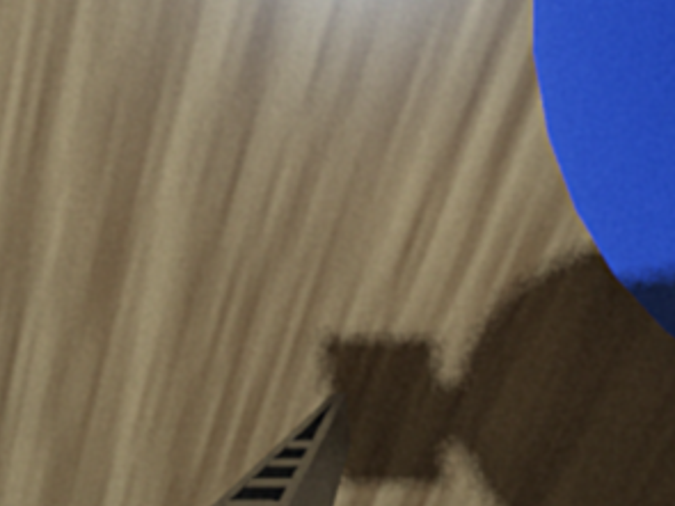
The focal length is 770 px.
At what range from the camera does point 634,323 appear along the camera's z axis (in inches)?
5.64

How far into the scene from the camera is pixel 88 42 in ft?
0.470

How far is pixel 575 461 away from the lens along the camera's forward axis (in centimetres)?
16.2

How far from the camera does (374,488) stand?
17.7 cm
